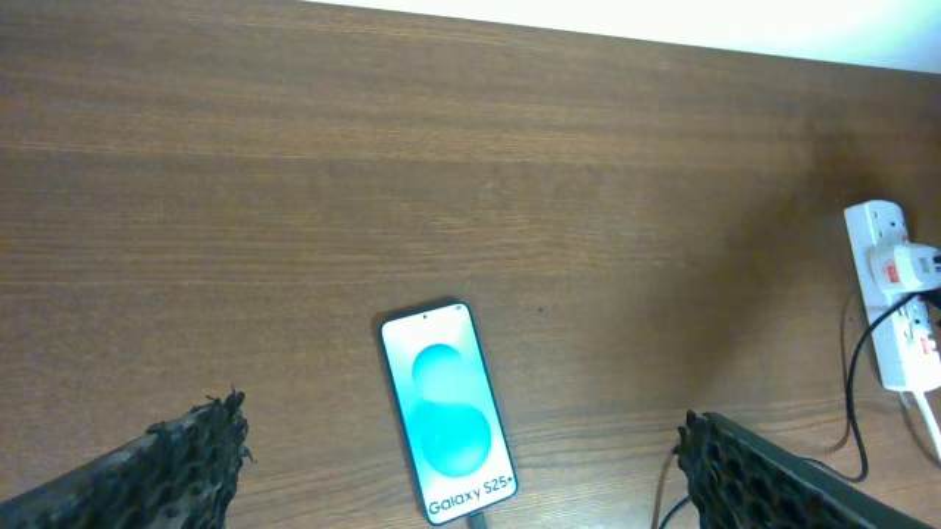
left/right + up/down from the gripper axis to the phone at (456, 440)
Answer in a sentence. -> Move 1.1cm to the left and 21.1cm down.
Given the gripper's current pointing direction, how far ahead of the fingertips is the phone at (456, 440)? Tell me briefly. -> Around 20.1cm to go.
